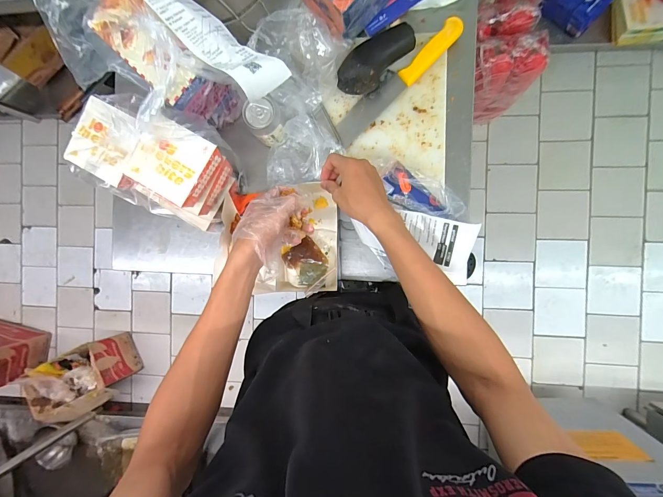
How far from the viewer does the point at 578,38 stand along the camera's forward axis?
123.9cm

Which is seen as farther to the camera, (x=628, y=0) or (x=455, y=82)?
(x=628, y=0)

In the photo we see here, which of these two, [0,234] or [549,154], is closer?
[549,154]

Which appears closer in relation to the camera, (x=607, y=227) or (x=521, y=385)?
(x=521, y=385)

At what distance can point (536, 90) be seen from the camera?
4.582 ft

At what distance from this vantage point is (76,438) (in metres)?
1.44

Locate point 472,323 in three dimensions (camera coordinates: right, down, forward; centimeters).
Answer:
(16.7, 8.9, 38.3)

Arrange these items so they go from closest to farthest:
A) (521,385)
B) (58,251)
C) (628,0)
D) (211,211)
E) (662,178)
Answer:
(521,385) < (211,211) < (628,0) < (662,178) < (58,251)

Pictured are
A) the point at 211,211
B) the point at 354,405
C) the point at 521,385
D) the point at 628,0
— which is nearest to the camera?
the point at 354,405

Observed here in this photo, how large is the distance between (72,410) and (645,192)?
2668mm

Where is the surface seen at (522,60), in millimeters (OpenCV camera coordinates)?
(580, -570, 977)

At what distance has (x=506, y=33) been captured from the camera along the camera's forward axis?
1008 millimetres

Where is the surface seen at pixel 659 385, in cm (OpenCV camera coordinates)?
(136.0, 56.9, 133.6)

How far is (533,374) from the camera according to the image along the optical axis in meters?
1.39

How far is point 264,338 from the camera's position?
48.1 cm

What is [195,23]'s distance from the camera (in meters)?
0.46

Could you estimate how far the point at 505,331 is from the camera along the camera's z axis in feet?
4.53

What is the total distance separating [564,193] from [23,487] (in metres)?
2.79

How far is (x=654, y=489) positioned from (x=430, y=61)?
3.658 ft

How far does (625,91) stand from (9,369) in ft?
10.04

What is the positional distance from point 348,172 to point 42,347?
201.5cm

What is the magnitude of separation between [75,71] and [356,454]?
0.93 metres

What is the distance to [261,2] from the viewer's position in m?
0.59
